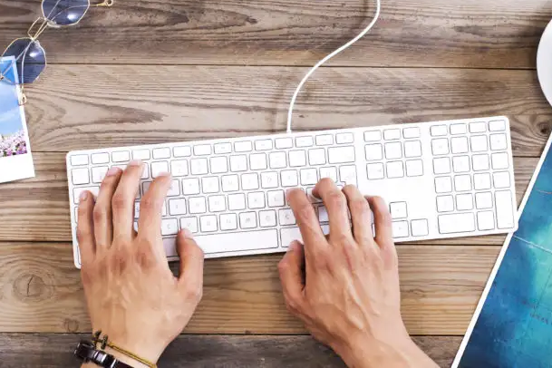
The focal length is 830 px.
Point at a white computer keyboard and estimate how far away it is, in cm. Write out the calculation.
Position in the image: (283, 162)
Endpoints: (70, 189), (511, 174)
Size in the image = sqrt((511 - 70)^2 + (189 - 174)^2) = 441 px
True size: about 42.5 cm
Depth = focal length * true size / size in the image = 830 * 42.5 / 441 = 80.0 cm
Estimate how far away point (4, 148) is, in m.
0.823
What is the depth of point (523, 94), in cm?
83.3
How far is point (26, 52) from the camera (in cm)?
83.3
